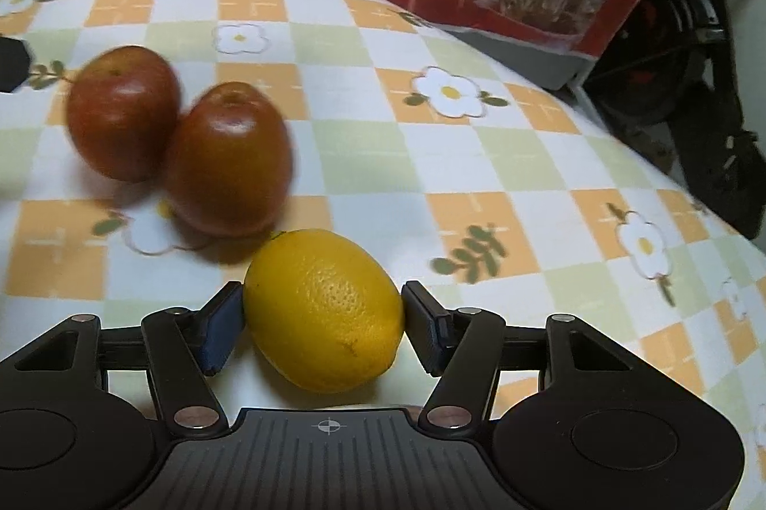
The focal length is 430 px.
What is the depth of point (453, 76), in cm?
30.7
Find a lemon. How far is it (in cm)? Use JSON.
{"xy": [324, 307], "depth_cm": 11.9}
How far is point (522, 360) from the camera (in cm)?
8.7
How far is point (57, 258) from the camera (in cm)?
17.5
